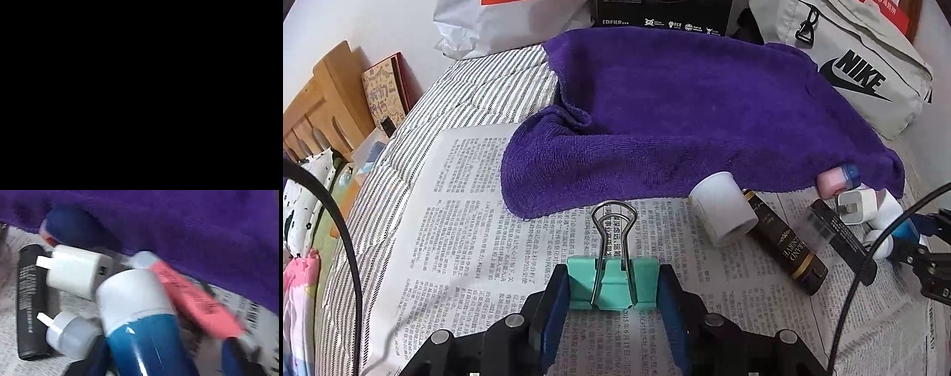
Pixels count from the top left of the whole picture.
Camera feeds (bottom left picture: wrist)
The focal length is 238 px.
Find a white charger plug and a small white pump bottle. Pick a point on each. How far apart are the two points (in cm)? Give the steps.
White charger plug: at (76, 271), depth ≈ 12.1 cm
Small white pump bottle: at (69, 332), depth ≈ 10.9 cm
Gap across the image ≈ 3.1 cm
Depth gap = 12.1 - 10.9 = 1.2 cm
Distance = √(gap across the image² + depth gap²) = √(3.1² + 1.2²) = 3.3 cm
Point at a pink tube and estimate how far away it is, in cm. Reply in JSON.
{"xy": [193, 299], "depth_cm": 13.0}
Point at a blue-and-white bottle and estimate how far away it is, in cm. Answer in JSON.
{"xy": [154, 350], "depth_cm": 9.5}
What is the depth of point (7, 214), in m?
0.156
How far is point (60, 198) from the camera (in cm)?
13.5
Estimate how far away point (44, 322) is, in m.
0.121
